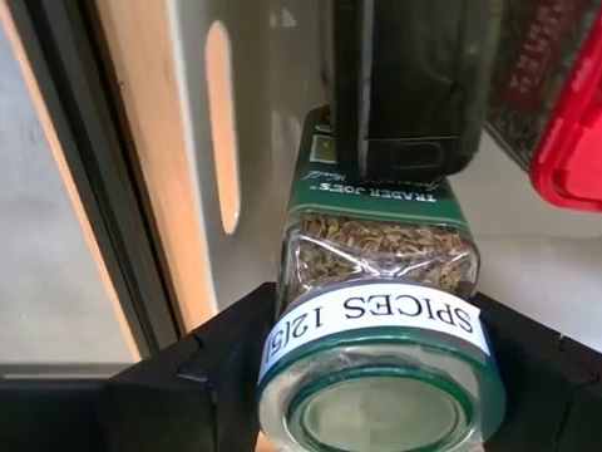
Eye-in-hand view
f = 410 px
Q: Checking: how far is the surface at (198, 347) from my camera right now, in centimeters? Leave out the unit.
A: 6.9
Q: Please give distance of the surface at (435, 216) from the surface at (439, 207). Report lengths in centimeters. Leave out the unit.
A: 0.4
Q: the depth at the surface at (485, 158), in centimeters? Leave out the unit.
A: 17.1
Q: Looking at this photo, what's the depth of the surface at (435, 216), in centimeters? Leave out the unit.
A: 8.6
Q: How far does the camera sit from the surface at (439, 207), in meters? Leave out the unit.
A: 0.088
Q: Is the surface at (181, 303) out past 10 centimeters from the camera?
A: yes
